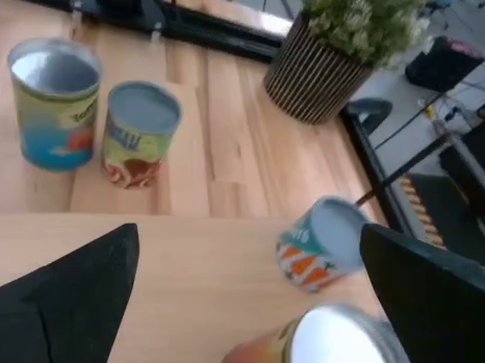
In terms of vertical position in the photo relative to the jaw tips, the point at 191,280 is further down.
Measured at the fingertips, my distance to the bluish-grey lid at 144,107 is 0.216 m.
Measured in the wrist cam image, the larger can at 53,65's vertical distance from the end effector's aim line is 0.047 m up.
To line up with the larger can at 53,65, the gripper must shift left.
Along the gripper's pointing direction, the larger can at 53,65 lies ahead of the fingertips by 0.180 m.
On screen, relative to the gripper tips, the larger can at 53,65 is higher.
